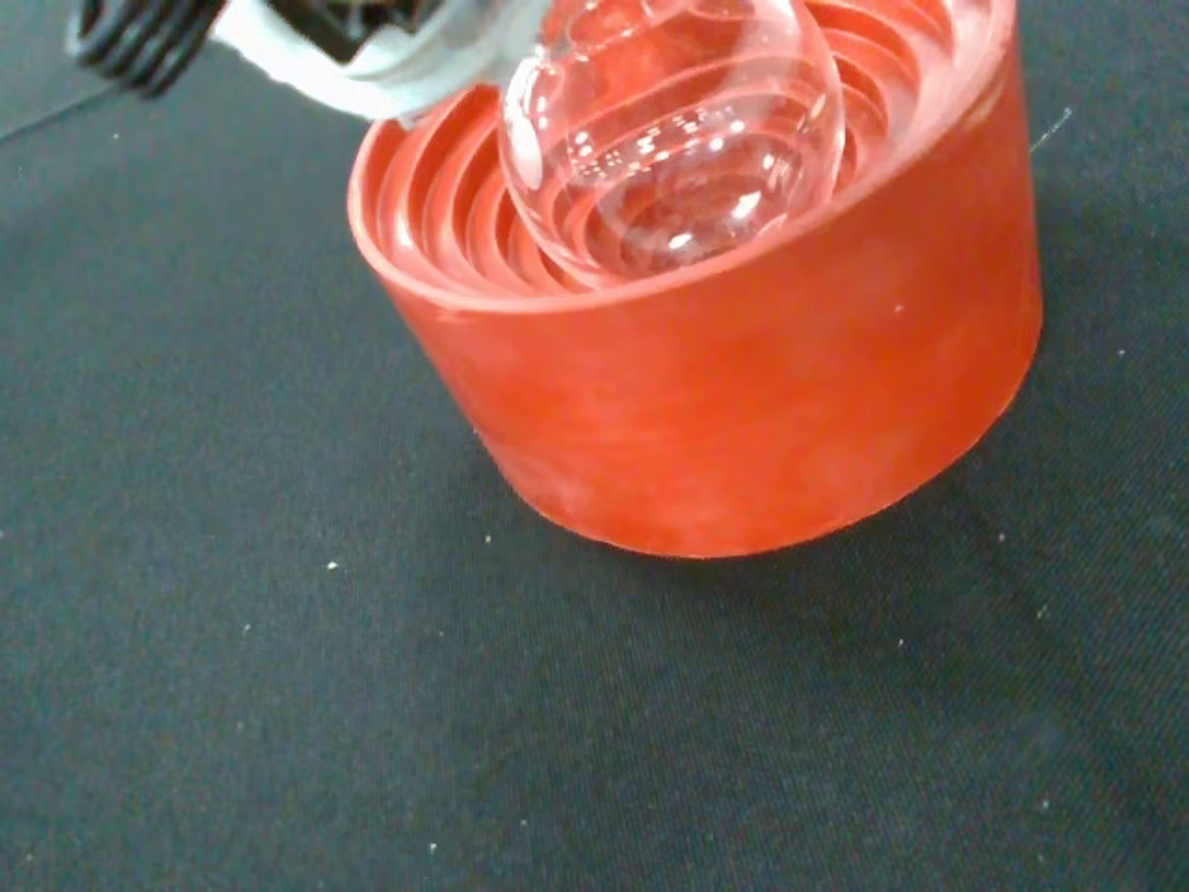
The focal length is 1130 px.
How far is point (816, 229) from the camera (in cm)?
12.7
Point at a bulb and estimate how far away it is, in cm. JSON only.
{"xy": [671, 129], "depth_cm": 15.9}
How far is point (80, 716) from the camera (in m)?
0.188
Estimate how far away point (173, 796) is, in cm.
17.0
